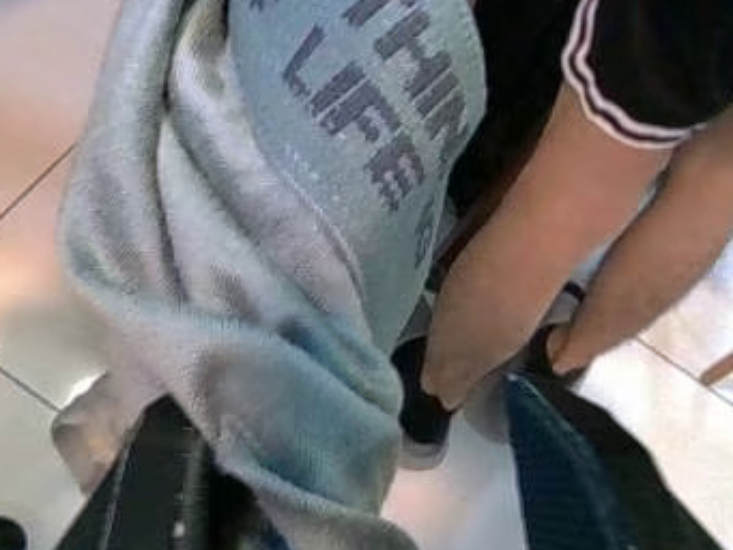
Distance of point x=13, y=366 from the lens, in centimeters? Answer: approximately 89.8 cm
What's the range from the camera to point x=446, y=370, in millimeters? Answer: approximately 881 mm
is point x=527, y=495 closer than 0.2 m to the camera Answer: yep
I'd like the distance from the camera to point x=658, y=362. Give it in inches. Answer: approximately 44.3 in
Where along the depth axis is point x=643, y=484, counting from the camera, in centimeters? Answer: approximately 8.8 cm
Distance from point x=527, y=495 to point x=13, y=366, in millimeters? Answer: approximately 896 mm
